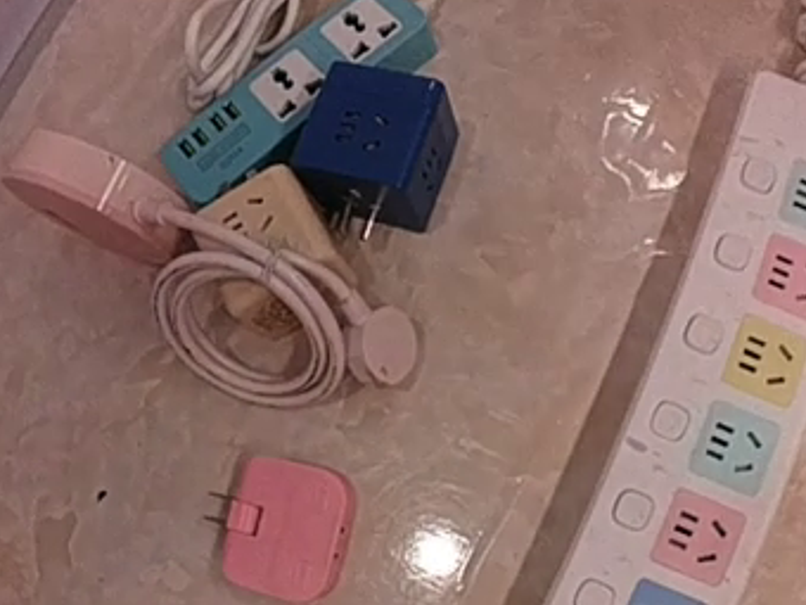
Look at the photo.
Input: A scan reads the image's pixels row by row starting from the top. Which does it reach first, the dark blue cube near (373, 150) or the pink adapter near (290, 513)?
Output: the dark blue cube
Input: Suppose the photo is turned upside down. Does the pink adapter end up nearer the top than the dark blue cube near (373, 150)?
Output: yes
